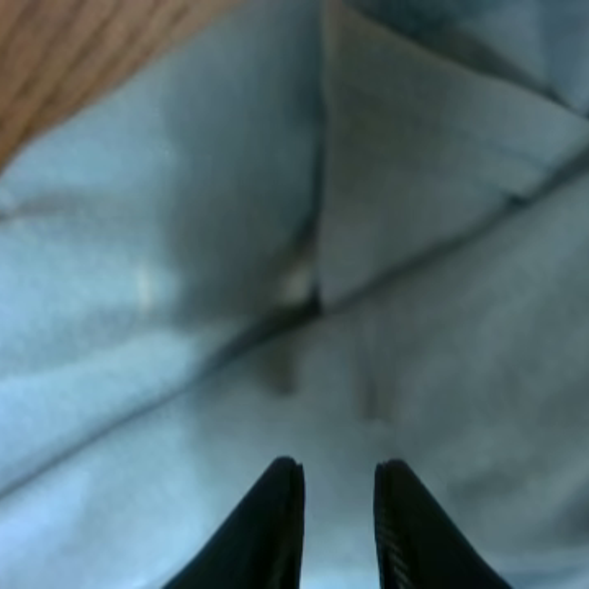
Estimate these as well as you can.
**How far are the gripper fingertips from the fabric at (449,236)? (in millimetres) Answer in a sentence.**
The gap from the gripper tips to the fabric at (449,236) is around 55 mm.

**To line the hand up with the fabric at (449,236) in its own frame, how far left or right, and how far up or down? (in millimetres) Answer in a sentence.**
Aligning the claw with the fabric at (449,236) in the gripper's own frame takes 23 mm right and 35 mm up.

